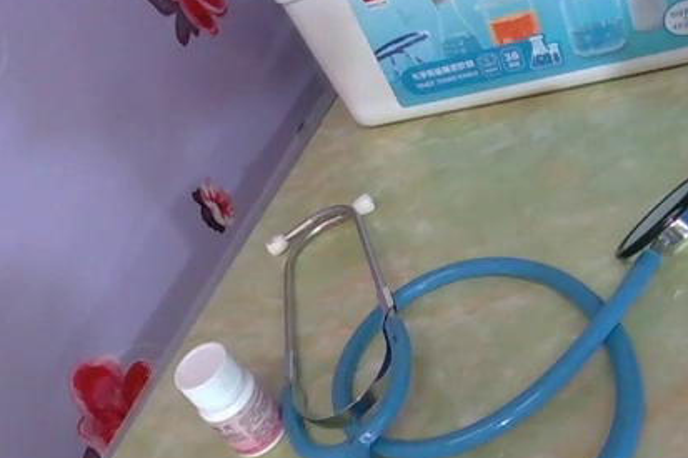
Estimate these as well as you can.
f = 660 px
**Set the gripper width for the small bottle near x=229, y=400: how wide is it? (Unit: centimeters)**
2.7cm

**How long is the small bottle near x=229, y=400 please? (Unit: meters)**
0.056m

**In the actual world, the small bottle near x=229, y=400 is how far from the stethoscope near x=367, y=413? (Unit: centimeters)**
5.7cm

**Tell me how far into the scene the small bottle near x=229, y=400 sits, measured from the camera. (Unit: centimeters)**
27.1cm

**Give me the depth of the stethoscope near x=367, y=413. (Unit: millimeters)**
267mm

